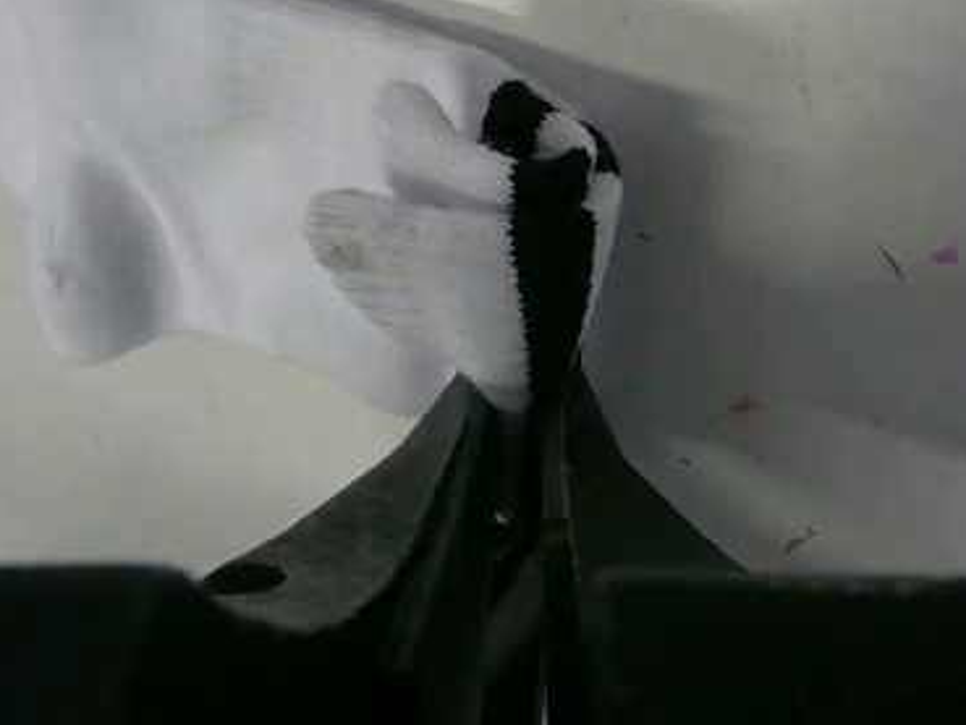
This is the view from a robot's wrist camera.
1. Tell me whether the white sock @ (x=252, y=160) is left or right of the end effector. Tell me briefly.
I'd say left.
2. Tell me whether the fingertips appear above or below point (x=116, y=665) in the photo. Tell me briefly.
In the photo, the fingertips are above point (x=116, y=665).
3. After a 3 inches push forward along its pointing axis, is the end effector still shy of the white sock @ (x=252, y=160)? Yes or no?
no
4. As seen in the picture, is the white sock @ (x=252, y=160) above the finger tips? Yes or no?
Yes.
